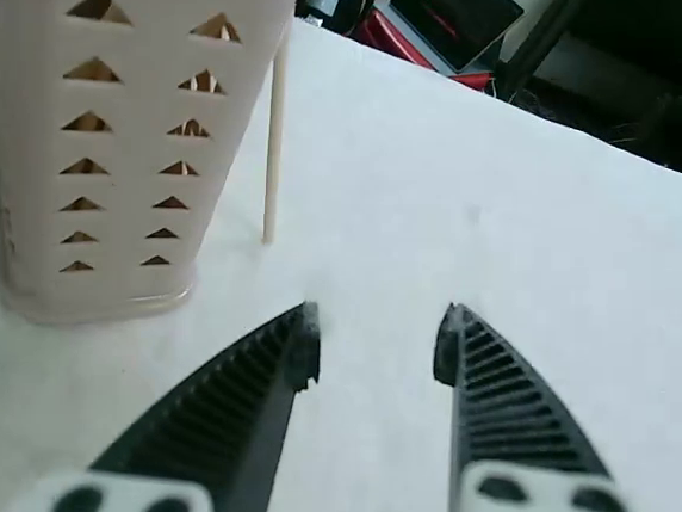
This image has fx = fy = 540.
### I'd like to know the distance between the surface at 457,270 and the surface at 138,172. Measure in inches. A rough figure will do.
9

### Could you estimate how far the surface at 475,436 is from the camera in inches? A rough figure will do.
4

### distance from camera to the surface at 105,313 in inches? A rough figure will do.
10

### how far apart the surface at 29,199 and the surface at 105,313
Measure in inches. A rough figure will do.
3

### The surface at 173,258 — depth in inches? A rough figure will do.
9

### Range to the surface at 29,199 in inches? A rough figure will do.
7

